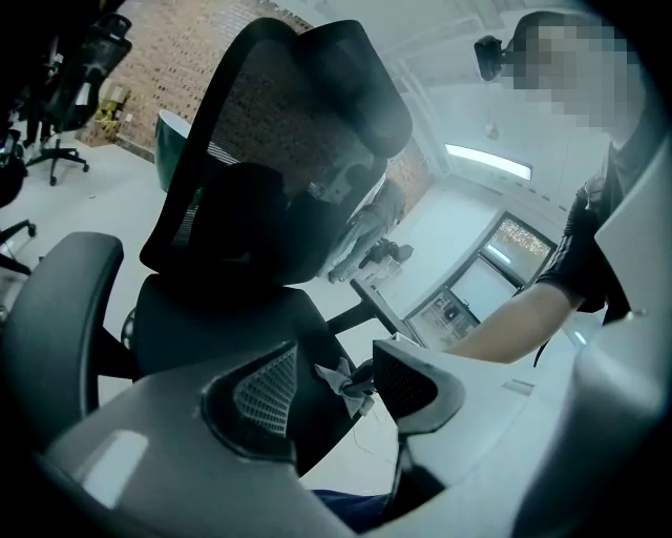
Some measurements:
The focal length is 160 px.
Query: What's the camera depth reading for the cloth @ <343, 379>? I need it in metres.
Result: 0.34 meters
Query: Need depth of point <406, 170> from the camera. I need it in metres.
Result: 2.31 meters
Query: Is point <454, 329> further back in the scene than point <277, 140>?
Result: yes
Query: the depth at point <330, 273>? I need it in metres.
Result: 2.14 meters
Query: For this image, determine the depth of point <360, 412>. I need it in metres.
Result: 0.31 meters
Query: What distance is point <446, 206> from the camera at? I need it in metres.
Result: 2.32 meters
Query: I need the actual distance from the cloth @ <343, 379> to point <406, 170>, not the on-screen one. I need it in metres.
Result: 2.98 meters
